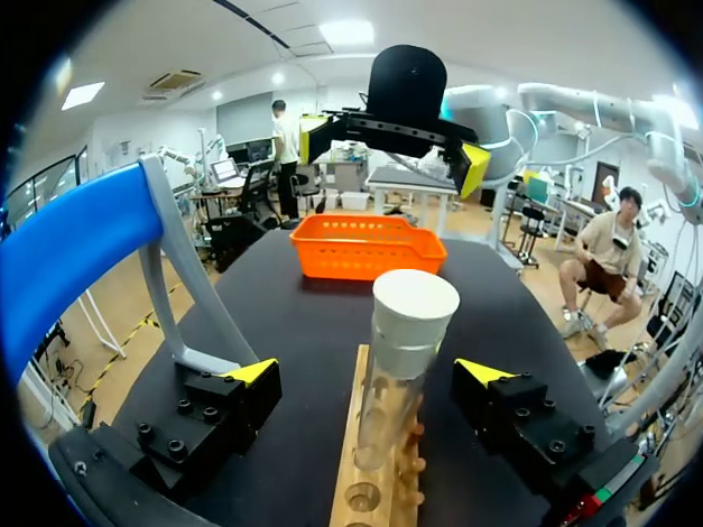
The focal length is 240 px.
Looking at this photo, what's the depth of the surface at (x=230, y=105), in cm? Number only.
444
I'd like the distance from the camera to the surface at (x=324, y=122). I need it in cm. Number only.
17
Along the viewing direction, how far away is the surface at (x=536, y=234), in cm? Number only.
198
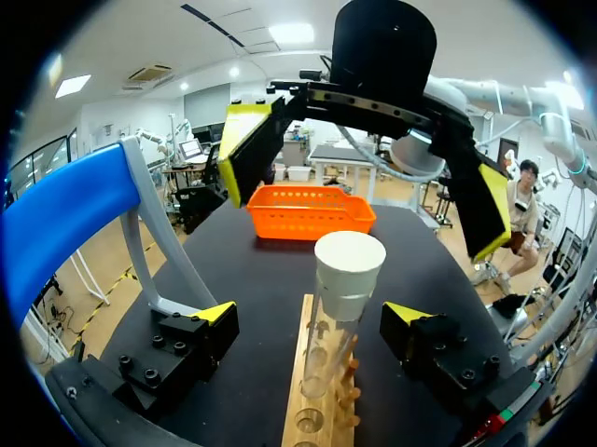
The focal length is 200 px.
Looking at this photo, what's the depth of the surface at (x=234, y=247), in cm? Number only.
43
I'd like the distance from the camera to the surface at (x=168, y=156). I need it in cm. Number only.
201
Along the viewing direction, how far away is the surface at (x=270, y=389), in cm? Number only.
18
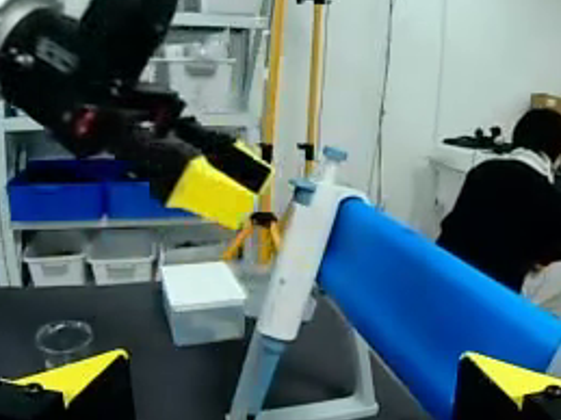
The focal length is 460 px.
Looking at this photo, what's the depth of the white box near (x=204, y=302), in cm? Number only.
59
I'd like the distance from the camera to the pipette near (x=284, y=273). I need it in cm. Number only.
32
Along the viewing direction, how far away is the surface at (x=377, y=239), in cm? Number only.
27
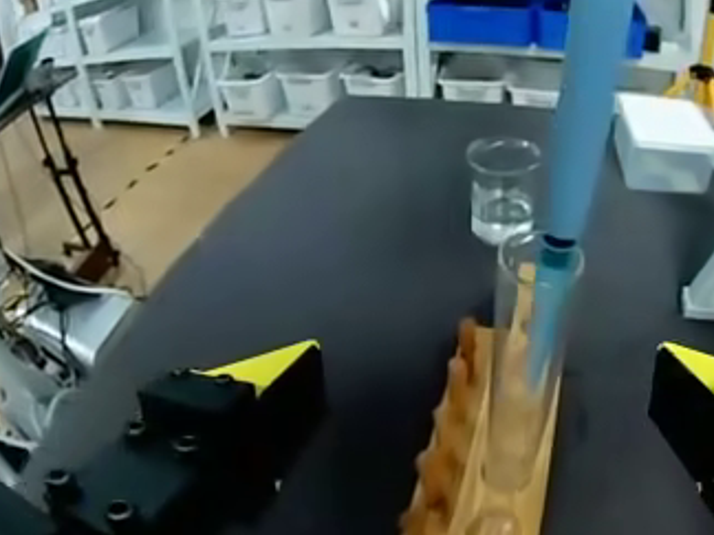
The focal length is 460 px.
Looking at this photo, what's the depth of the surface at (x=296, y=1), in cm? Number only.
179
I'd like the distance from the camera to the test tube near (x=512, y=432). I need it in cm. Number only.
14
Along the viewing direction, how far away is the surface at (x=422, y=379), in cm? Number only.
32
